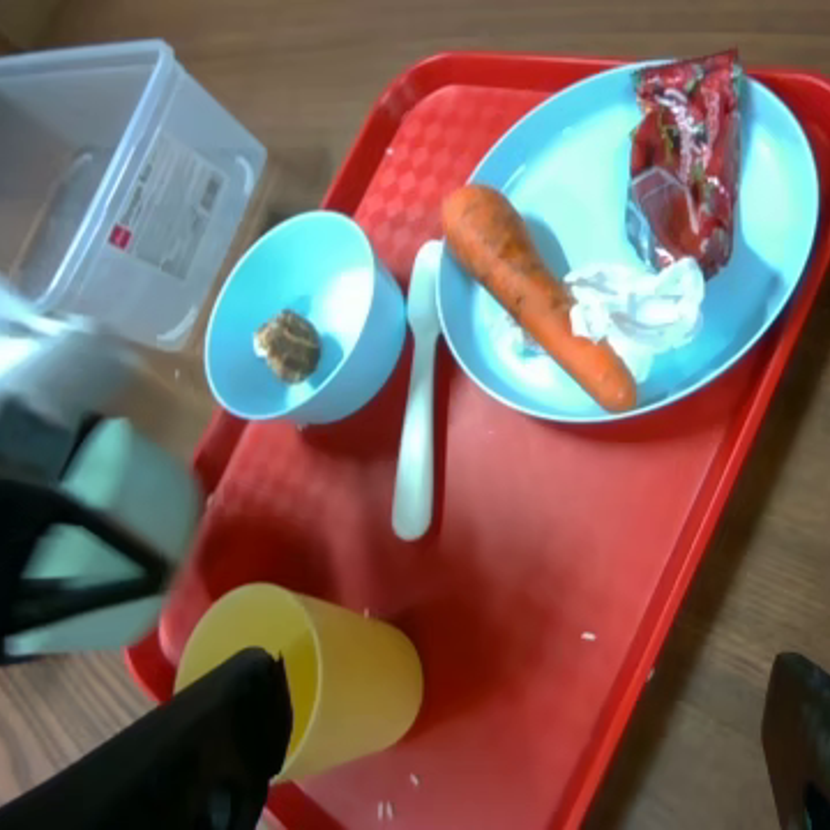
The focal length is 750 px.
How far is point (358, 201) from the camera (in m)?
0.466
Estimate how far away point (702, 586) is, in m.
0.299
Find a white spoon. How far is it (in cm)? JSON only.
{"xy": [411, 427], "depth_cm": 37.7}
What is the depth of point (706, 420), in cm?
31.5
